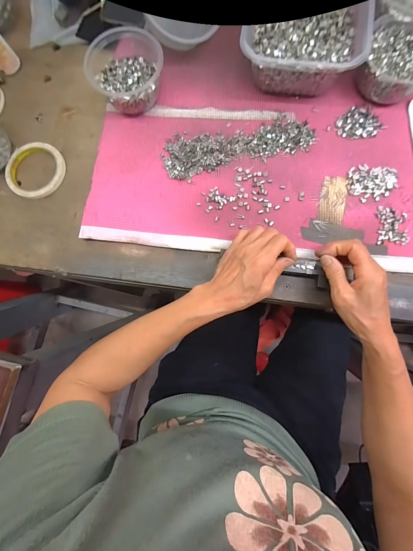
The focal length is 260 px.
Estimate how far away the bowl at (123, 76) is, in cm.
40.6
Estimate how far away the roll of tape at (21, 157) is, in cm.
43.1
